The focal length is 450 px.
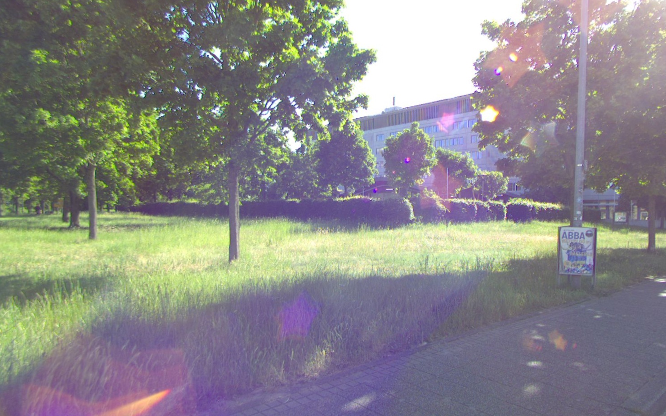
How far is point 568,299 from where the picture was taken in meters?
7.25

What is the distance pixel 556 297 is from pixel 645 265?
742cm

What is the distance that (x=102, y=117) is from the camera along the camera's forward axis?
49.2 ft

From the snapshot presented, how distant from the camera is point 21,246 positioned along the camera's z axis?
13.8 m

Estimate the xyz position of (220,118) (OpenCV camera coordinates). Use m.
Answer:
(-2.57, -1.95, 10.25)

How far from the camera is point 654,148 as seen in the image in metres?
10.5

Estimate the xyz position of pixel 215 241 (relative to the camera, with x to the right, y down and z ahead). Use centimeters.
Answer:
(-432, 120, 1642)

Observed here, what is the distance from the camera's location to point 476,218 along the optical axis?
119ft

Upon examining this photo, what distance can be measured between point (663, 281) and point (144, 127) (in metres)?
16.5

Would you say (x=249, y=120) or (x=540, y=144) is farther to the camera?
(x=540, y=144)

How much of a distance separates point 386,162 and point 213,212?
24.7m

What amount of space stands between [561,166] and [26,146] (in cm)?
1766

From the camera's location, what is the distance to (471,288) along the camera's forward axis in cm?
634

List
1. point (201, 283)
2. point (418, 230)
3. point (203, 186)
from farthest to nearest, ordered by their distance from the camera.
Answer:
point (203, 186)
point (418, 230)
point (201, 283)

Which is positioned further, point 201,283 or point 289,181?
point 289,181

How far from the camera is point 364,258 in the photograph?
46.3 ft

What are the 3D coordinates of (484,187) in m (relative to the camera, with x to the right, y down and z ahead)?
(14.02, -1.85, 41.19)

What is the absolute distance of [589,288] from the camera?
27.1 ft

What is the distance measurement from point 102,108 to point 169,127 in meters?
5.29

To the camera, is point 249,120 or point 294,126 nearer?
point 249,120

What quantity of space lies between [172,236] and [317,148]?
28.0 meters

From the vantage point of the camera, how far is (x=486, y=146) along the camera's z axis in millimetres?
14032

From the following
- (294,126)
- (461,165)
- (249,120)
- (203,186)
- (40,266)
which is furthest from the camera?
(461,165)
